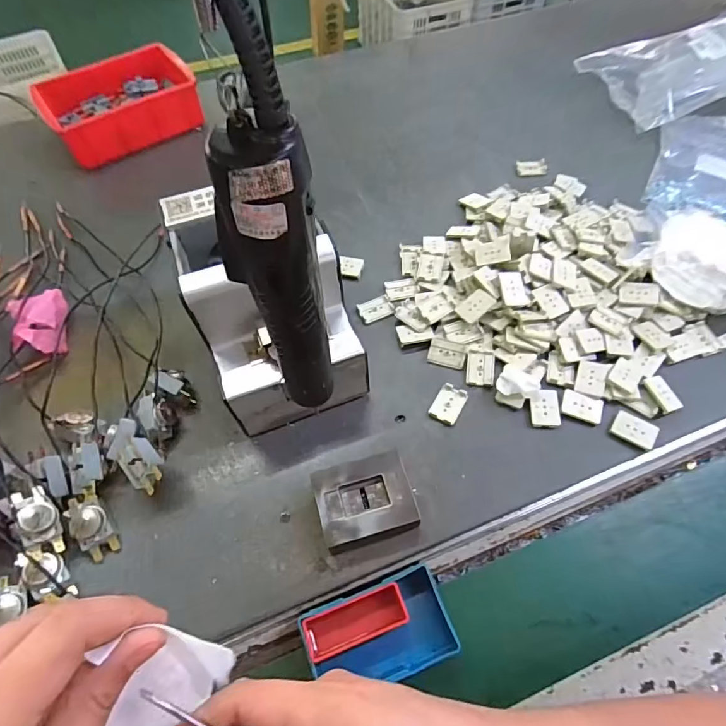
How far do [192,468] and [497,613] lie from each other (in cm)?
31.2

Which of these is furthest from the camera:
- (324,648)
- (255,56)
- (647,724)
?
(324,648)

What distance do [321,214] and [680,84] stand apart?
0.524 meters

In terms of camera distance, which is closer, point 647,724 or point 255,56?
point 255,56

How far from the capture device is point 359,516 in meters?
0.374

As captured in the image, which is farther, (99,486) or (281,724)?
(99,486)

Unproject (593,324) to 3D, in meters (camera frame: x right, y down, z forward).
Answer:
(0.242, -0.040, 0.477)

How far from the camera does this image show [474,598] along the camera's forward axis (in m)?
0.420

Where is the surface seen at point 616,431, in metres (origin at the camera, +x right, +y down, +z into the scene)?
(0.239, 0.065, 0.423)

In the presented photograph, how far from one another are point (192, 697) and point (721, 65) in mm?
890

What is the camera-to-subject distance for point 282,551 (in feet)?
1.272

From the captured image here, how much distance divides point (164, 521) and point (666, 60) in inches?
33.90

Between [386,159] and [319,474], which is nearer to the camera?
[319,474]

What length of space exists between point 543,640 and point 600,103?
0.694 m

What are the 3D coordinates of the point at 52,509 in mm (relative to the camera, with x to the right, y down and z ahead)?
(-253, 120, 377)

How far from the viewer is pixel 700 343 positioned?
0.465 m

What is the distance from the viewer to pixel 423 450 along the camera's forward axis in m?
0.428

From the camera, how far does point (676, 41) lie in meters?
0.650

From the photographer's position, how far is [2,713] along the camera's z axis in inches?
5.57

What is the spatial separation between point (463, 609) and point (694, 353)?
345 millimetres

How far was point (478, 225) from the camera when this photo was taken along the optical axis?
0.567 metres

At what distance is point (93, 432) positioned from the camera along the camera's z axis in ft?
1.407

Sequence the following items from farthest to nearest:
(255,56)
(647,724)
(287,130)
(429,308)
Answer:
(429,308), (647,724), (287,130), (255,56)
